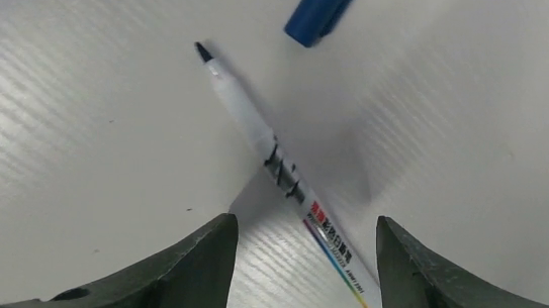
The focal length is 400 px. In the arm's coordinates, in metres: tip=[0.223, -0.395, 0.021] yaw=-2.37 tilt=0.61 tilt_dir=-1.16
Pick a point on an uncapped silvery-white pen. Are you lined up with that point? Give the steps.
Uncapped silvery-white pen: at (288, 178)
Spot straight below the gripper: (321, 217)
Offset right in the picture ≈ -0.013 m
Offset up in the picture ≈ 0.017 m
Picture right, in the arm's axes = (cos(yaw), sin(yaw)) = (cos(-2.37), sin(-2.37)) = (-0.717, -0.697)
Picture up, in the arm's axes = (-sin(yaw), cos(yaw)) = (0.697, -0.717)
Move = offset right × picture right + offset up × picture up = -0.013 × (-0.717, -0.697) + 0.017 × (0.697, -0.717) = (0.021, -0.003) m
New position = tip + move = (0.223, -0.395) + (0.021, -0.003) = (0.244, -0.398) m
Length of the move = √(0.021² + (-0.003)²) = 0.021 m
Lined up (within 0.02 m)? 0.021 ≥ 0.02, so no
